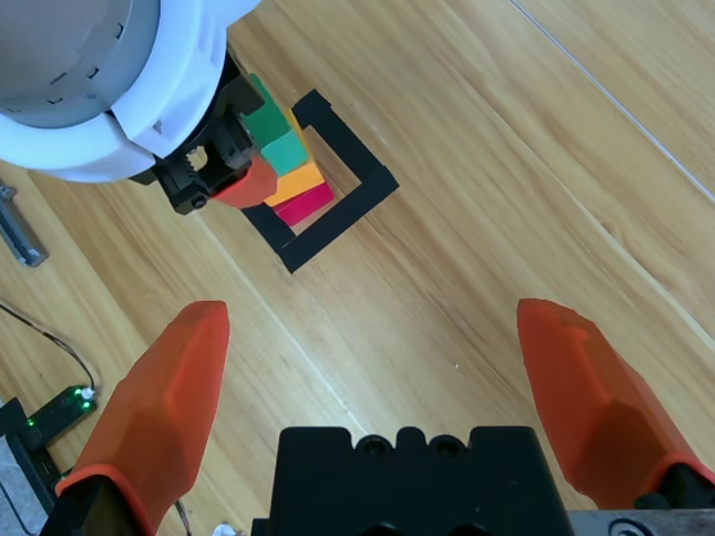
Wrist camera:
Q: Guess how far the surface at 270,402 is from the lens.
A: 35.8 cm
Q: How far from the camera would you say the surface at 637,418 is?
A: 9.6 cm
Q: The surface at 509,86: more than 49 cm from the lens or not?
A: no
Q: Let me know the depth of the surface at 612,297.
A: 34.1 cm
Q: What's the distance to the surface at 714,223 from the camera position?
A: 34.1 cm
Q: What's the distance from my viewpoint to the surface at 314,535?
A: 6.4 cm
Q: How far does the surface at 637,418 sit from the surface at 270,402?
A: 29.5 cm
